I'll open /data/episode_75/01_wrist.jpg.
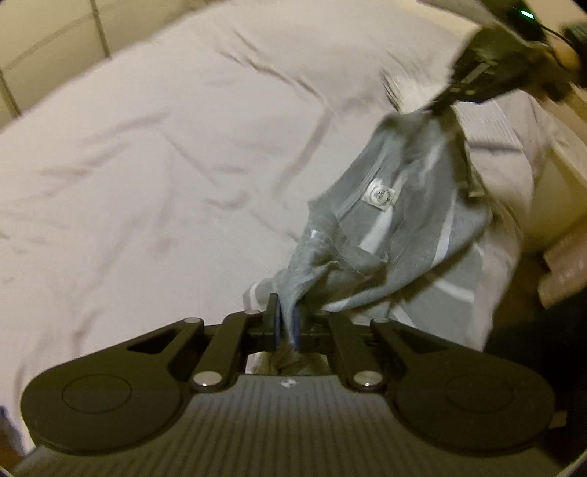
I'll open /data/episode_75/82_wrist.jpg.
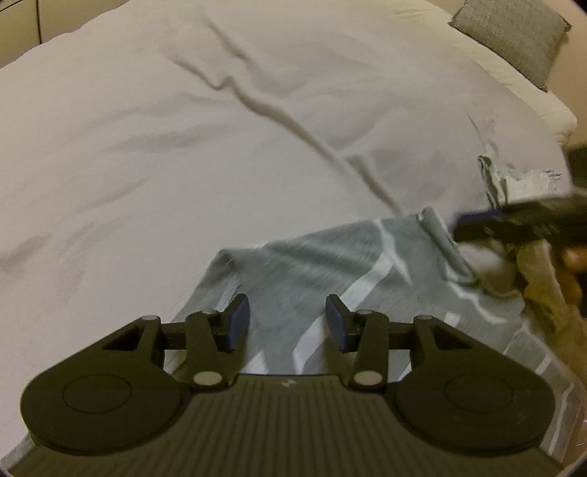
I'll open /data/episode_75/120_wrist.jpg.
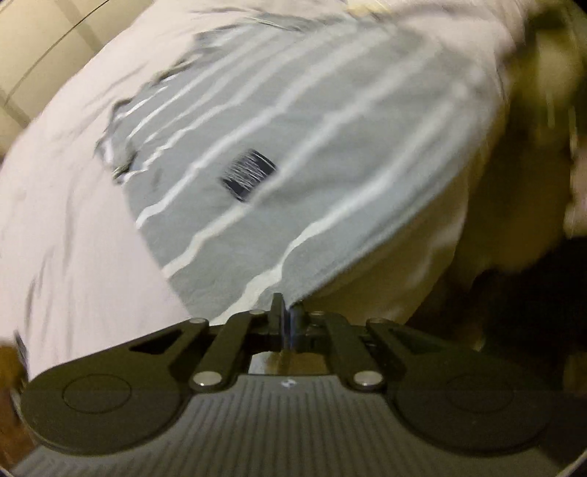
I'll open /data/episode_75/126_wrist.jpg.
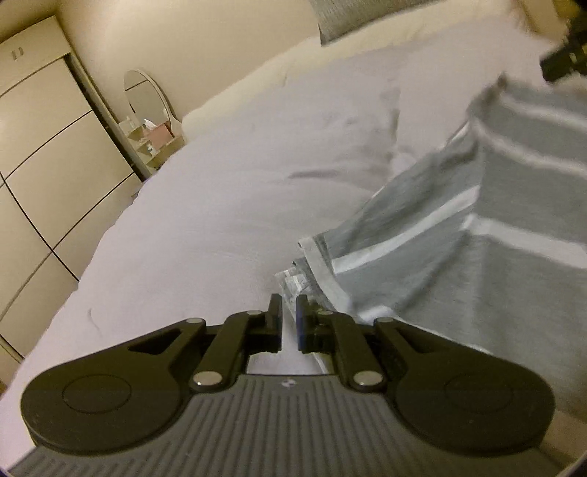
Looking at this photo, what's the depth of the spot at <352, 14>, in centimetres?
55.1
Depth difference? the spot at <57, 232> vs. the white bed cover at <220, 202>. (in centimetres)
95.8
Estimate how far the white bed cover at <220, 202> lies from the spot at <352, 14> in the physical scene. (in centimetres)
66.2
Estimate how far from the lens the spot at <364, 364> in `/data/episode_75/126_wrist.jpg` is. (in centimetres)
6.6
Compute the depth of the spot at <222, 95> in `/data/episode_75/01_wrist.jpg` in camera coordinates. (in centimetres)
54.2
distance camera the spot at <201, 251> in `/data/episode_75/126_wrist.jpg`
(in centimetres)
27.4
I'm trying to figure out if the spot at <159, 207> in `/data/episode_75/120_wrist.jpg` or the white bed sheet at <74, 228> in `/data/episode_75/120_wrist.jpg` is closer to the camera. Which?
spot at <159, 207> in `/data/episode_75/120_wrist.jpg`
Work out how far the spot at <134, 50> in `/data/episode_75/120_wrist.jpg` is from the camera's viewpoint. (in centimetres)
58.1
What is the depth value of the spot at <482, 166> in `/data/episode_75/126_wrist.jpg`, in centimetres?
14.9
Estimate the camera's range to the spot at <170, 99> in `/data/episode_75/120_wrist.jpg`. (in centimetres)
39.1
